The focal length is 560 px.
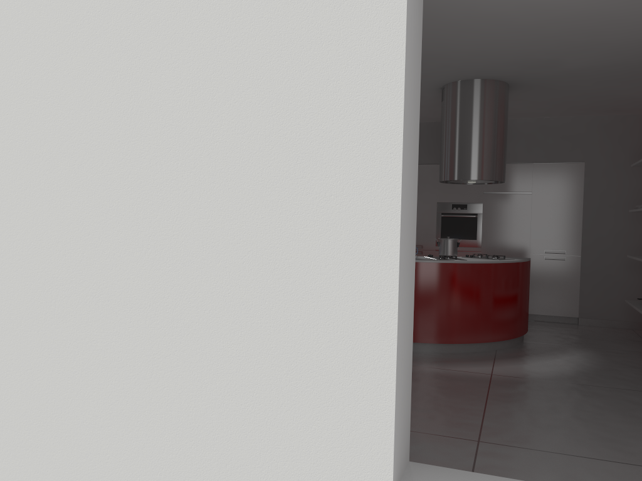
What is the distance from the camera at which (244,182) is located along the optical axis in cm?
204

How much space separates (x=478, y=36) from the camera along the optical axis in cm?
406

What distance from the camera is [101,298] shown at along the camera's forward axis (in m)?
2.27

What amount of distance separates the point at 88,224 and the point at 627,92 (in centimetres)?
544

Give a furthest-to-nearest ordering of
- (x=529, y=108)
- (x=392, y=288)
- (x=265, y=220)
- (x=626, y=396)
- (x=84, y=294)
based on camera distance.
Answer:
(x=529, y=108), (x=626, y=396), (x=84, y=294), (x=265, y=220), (x=392, y=288)

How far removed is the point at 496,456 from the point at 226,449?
1.59 meters

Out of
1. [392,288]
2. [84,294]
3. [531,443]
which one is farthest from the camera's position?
[531,443]

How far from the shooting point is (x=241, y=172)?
2044 mm

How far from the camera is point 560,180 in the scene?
700cm

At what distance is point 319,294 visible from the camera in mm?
1953

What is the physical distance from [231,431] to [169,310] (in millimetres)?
518

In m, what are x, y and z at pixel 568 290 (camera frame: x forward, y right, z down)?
(7.00, 3.12, 0.64)

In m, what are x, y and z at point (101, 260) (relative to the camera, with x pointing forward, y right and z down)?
(2.27, -0.90, 0.08)

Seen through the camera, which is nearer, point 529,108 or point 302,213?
point 302,213

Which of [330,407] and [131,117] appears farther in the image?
[131,117]

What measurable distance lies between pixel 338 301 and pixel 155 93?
3.55 feet

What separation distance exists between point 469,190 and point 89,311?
19.5 feet

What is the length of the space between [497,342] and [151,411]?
4.06 m

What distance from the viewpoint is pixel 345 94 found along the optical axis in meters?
1.90

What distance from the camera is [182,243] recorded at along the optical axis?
214cm

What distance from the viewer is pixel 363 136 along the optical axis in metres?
1.88

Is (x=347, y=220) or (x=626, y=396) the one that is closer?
(x=347, y=220)

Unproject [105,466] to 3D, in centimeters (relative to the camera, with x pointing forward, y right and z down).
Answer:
(229, -89, 93)
